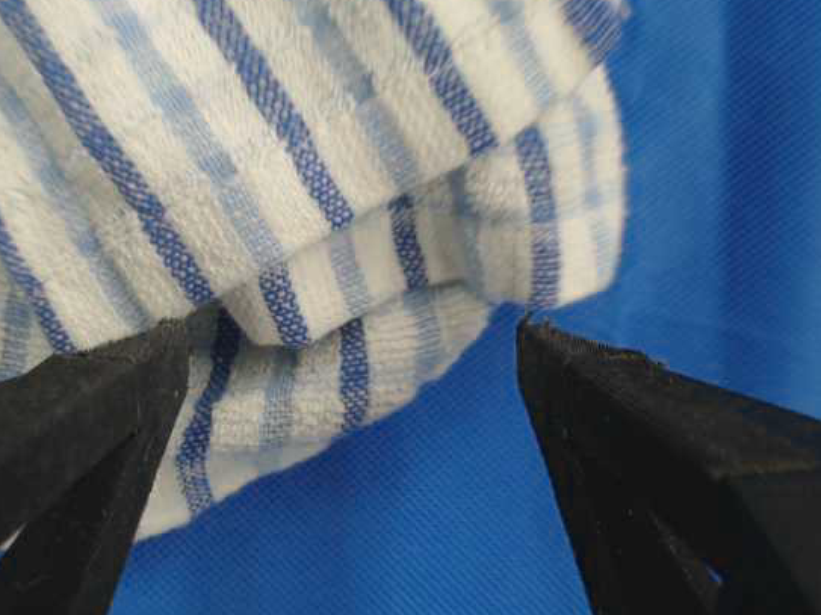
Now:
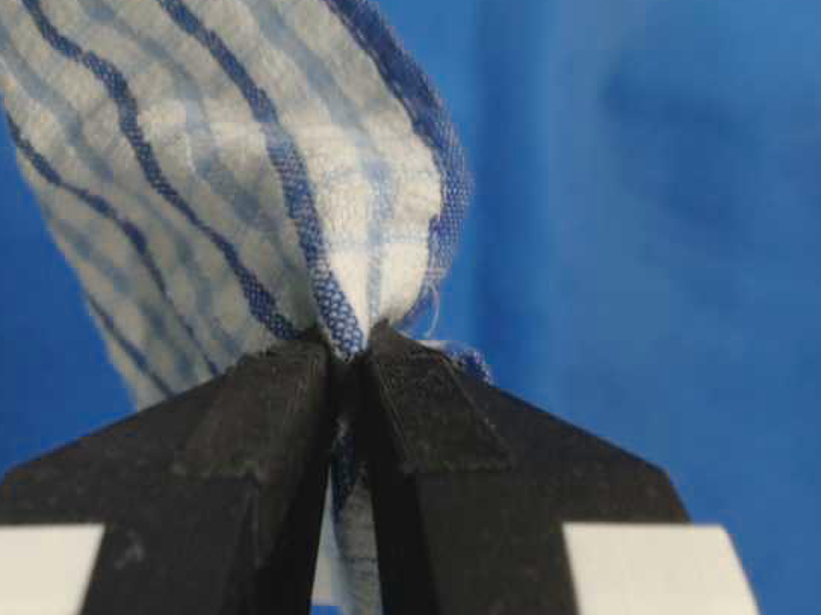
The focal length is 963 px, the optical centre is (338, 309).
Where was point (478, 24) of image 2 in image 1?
out of view
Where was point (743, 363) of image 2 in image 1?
out of view
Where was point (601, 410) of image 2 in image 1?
out of view
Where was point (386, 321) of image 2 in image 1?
moved
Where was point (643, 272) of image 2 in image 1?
out of view
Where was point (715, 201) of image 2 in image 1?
out of view
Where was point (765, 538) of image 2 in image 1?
out of view
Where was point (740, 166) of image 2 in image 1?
out of view
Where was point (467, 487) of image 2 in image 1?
on the gripper
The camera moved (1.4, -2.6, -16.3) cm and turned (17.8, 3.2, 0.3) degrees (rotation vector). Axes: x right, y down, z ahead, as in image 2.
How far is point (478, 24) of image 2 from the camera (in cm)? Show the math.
In image 1: out of view, so can't triangulate
Estimated depth ≈ 40.6 cm
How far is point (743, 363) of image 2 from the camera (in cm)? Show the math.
In image 1: out of view, so can't triangulate
Estimated depth ≈ 38.0 cm
